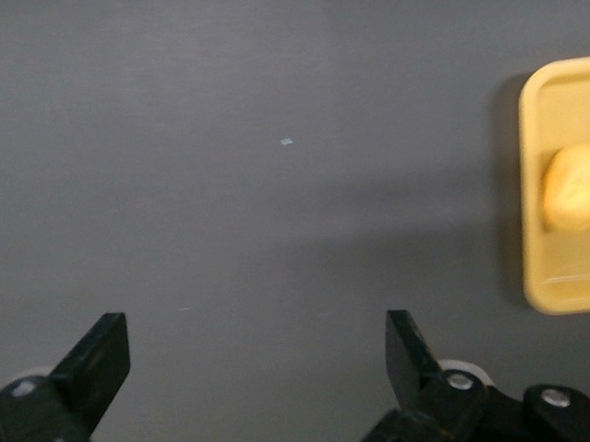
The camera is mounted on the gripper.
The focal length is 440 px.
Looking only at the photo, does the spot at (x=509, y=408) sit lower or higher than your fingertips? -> lower
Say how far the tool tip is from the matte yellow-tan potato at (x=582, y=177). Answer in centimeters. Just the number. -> 39
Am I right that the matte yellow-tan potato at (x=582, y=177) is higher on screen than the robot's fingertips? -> yes
